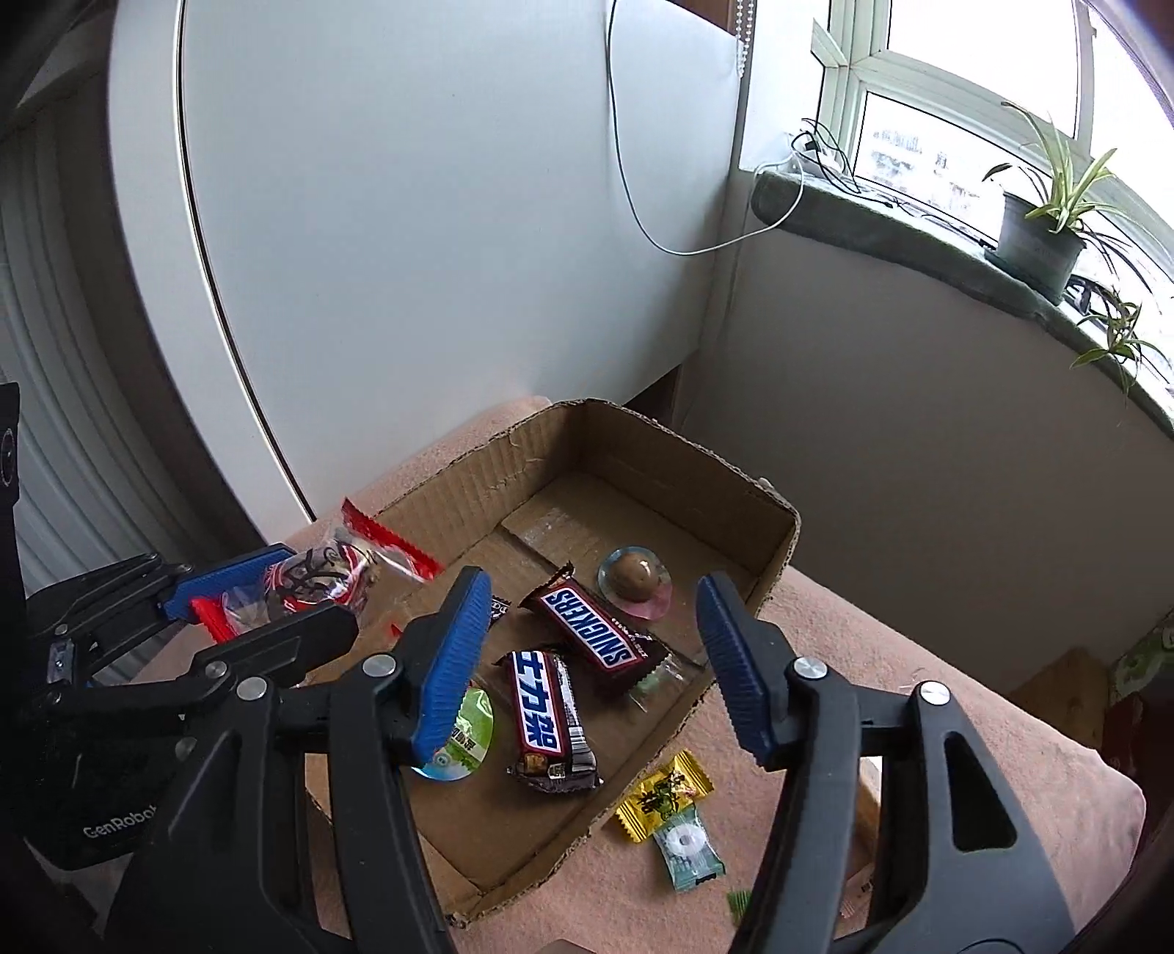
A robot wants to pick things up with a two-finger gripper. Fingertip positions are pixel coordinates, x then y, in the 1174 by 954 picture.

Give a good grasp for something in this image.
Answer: [[541, 579], [647, 693]]

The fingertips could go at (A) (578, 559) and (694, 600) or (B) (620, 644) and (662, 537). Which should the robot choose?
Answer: A

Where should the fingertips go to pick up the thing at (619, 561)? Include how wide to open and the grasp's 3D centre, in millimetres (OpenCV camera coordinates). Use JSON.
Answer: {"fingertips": [[590, 568], [680, 601]], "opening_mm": 56, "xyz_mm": [26, 70, 256]}

